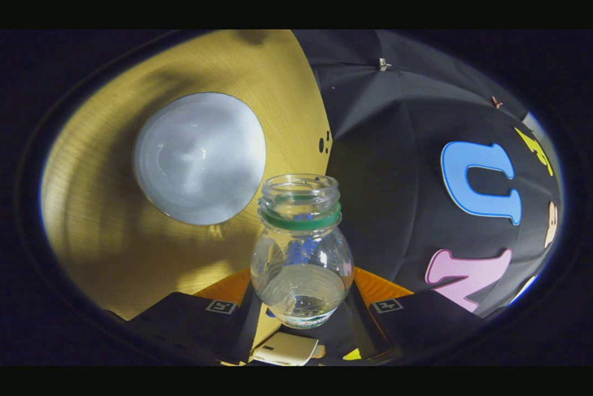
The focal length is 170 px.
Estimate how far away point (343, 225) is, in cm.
45.9
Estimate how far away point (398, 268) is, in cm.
33.9
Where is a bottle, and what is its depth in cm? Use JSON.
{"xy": [302, 267], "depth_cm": 8.7}
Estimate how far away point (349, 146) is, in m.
0.524
